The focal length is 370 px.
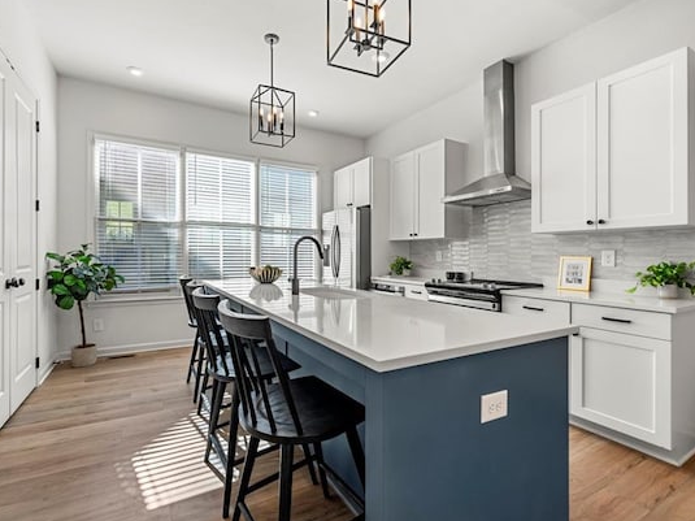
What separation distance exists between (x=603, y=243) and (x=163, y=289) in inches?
176

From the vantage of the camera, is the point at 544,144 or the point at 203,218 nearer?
the point at 544,144

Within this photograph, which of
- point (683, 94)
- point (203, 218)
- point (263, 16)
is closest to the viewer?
point (683, 94)

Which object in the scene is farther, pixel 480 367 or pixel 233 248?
pixel 233 248

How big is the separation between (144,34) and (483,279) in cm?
394

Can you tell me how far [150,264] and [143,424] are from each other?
238 centimetres

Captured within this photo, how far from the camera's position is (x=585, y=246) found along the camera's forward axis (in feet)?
10.3

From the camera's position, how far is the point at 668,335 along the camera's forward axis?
214cm

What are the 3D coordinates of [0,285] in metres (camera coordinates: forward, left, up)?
(2.26, 2.25, -0.16)

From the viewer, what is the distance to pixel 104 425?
2.41m

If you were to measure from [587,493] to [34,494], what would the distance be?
2685 millimetres

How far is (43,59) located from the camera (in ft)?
10.7

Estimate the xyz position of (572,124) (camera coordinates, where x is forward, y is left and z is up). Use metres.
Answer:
(2.86, -1.65, 1.01)

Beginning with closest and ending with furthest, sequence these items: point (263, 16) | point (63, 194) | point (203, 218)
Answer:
1. point (263, 16)
2. point (63, 194)
3. point (203, 218)

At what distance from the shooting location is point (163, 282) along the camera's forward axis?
14.4 ft

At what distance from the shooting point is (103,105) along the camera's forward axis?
403 centimetres

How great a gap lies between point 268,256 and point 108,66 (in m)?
2.79

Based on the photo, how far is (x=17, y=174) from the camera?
2.55 meters

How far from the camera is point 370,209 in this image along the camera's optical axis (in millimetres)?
4820

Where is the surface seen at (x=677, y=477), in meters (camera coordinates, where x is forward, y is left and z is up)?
(2.06, -1.71, -1.13)

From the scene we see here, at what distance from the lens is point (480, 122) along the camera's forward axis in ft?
13.4

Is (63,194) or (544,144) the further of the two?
(63,194)

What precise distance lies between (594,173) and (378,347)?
8.18 feet
